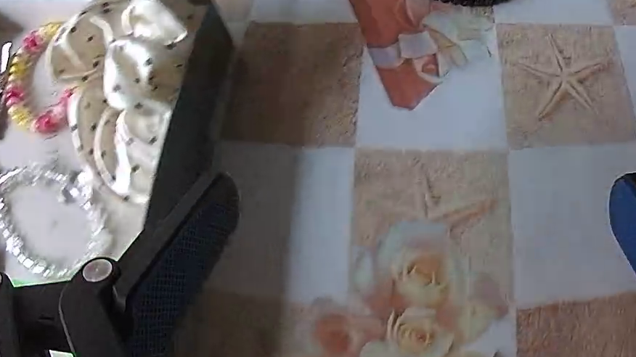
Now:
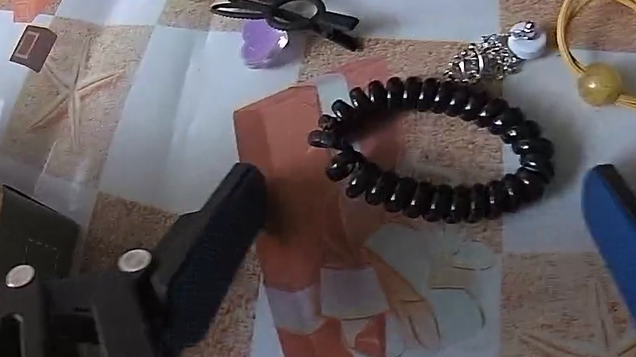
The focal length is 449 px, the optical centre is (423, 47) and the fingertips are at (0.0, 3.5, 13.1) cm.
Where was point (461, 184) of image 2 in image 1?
out of view
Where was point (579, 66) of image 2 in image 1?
out of view
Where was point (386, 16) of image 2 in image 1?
out of view
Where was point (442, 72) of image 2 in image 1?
out of view
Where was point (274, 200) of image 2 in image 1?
[369, 7]
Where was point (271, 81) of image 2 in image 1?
out of view
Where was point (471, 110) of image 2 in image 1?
out of view
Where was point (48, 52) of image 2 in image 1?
out of view
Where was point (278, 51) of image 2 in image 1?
out of view
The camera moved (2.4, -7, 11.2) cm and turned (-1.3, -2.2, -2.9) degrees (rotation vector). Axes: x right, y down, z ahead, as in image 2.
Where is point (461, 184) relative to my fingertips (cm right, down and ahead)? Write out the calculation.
Same point in image 1: out of view, so can't triangulate
Depth by eye ≈ 12.0 cm
Right of the camera ≈ 1.1 cm
Down from the camera ≈ 3.8 cm
From the fingertips = (right, down, depth) − fingertips = (1.1, 3.8, 12.0) − (0.0, 3.5, 13.1) = (1.1, 0.3, -1.1) cm
Between the fingers? yes
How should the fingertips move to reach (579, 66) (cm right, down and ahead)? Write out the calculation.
Same point in image 1: out of view, so can't triangulate
Depth by eye ≈ 13.2 cm
Right of the camera ≈ 4.8 cm
Down from the camera ≈ 0.6 cm
From the fingertips = (right, down, depth) − fingertips = (4.8, 0.6, 13.2) − (0.0, 3.5, 13.1) = (4.8, -2.9, 0.1) cm
Between the fingers? no
